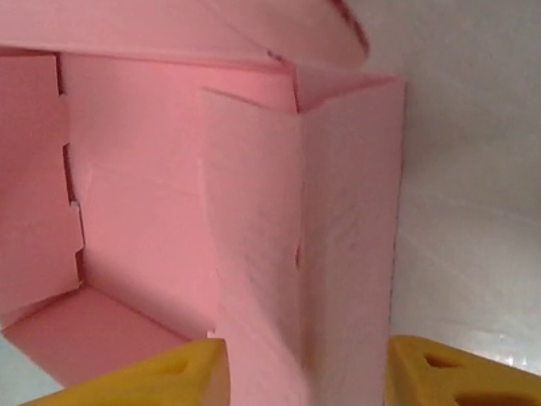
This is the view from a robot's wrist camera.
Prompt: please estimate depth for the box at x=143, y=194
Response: 189 mm

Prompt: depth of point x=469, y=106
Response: 106 mm

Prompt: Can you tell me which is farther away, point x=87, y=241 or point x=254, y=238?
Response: point x=87, y=241

